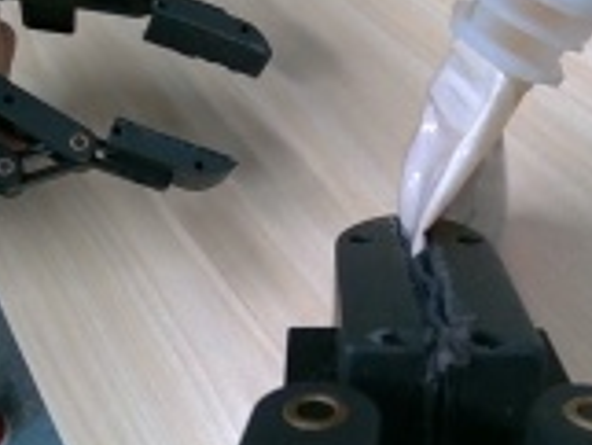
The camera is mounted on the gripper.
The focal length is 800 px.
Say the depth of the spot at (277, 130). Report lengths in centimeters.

Depth: 30.1 cm.

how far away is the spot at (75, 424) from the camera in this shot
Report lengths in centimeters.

29.4 cm.

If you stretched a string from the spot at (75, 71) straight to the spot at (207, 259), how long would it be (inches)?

About 5.5 in.

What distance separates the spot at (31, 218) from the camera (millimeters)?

About 350 mm.

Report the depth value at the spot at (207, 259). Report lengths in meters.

It's roughly 0.294 m from the lens.

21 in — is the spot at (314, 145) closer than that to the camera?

yes

